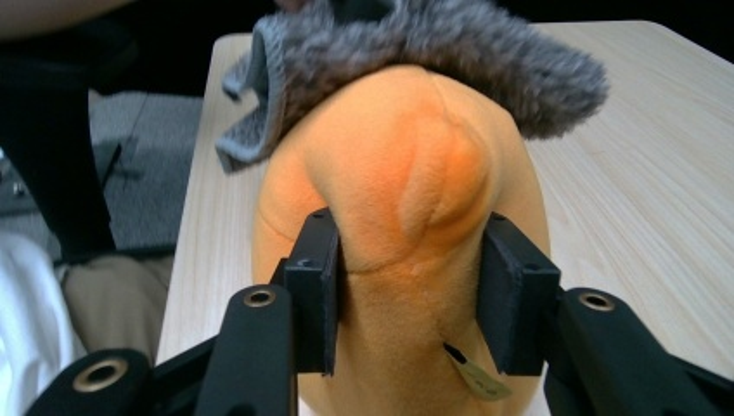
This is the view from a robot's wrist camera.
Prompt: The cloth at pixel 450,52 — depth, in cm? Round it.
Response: It's 10 cm away.

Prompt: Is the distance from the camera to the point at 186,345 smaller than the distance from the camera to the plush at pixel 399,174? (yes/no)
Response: no

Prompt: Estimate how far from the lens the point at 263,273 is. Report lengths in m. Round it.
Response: The camera is 0.12 m from the point at 263,273.

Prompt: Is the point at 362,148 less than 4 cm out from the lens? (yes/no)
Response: no

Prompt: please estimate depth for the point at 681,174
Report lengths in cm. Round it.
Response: It's about 30 cm away.

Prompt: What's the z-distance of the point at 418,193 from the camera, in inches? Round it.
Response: 3 in, roughly.

